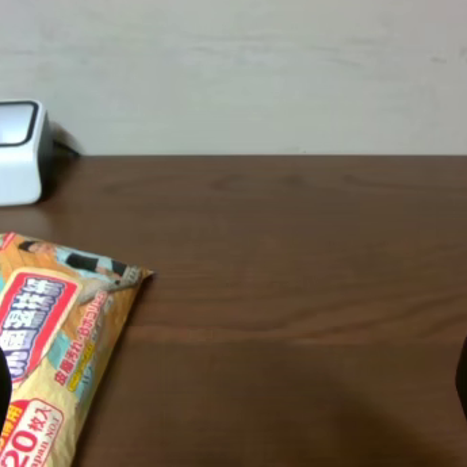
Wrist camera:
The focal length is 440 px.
- end effector to the white barcode scanner axial (centimetres): 37.3
- the white barcode scanner left or right of hand: left
